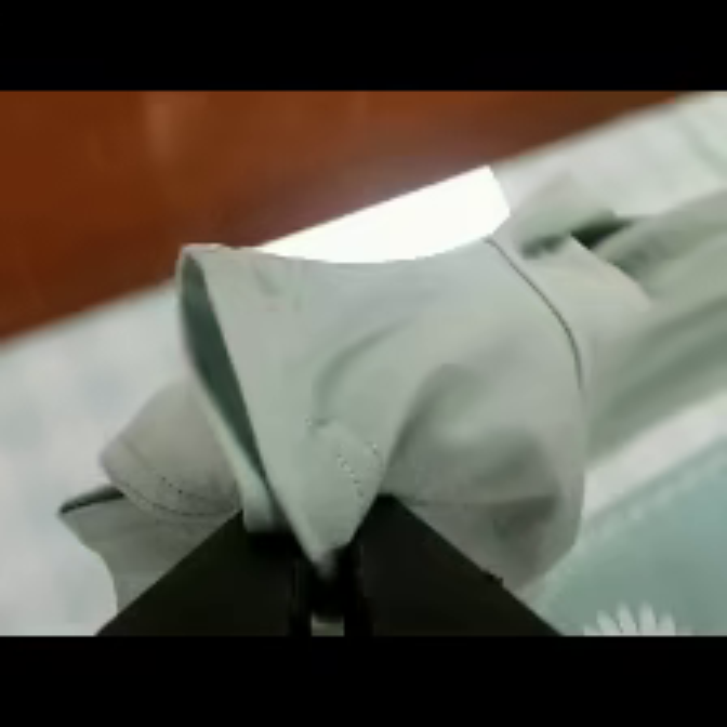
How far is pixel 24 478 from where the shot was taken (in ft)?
2.221

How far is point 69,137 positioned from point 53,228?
0.329 ft

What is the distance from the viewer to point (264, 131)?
735 mm

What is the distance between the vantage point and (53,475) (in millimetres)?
681

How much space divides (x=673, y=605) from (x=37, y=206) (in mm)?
643

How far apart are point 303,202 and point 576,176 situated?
0.366 meters

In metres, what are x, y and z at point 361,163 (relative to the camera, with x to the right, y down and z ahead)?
(0.025, -0.230, 0.844)

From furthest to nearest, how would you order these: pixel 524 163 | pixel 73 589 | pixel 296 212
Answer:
pixel 524 163 → pixel 296 212 → pixel 73 589

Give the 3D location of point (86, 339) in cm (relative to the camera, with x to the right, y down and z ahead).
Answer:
(-24.5, -3.6, 75.6)

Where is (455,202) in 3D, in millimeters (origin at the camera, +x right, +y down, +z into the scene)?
(138, -203, 914)

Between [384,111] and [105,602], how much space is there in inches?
21.35

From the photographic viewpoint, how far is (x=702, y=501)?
0.722 metres

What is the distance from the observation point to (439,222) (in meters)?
0.895

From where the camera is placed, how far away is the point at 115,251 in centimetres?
75.6

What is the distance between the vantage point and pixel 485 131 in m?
0.917

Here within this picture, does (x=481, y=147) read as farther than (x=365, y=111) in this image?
Yes

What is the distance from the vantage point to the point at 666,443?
755mm

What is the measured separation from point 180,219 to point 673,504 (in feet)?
1.774

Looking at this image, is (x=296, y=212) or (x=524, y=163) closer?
(x=296, y=212)

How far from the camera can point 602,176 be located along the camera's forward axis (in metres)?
0.982

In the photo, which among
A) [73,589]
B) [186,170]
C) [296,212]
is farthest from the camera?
[296,212]

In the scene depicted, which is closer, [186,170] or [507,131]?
[186,170]

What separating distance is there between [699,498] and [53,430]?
59.6 cm
